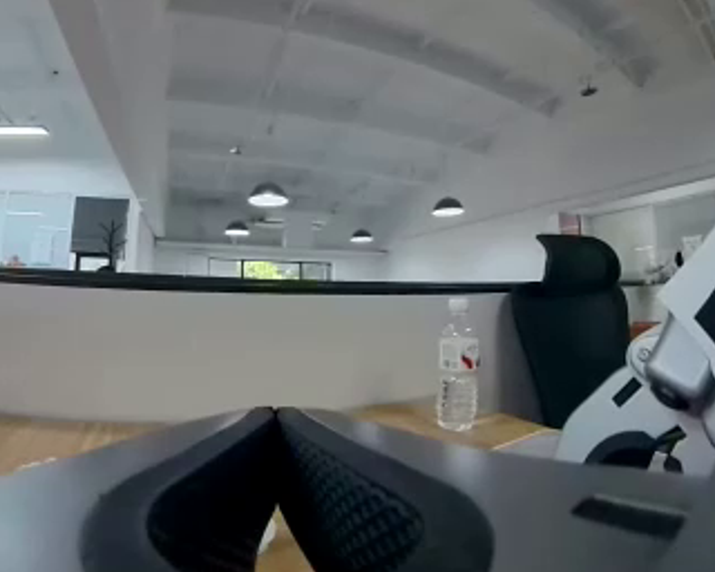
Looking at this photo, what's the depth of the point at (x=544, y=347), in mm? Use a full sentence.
The distance from the camera to the point at (x=544, y=347) is 867 millimetres.
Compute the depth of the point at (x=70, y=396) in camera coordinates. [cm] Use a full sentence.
Relative to the camera, the point at (x=70, y=396) sits at a depth of 43.1 centimetres.
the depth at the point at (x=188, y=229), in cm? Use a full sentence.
Seen from the camera, the point at (x=188, y=229) lies at a depth of 508.1 centimetres.
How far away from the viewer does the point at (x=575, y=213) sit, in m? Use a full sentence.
From the viewpoint of this photo, the point at (x=575, y=213) is 4.953 metres away.
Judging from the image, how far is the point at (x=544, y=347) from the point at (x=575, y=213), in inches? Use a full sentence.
Measured in 3D, the distance from the point at (x=544, y=347) to the point at (x=575, y=213) is 203.0 inches.
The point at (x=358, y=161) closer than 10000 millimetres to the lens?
yes
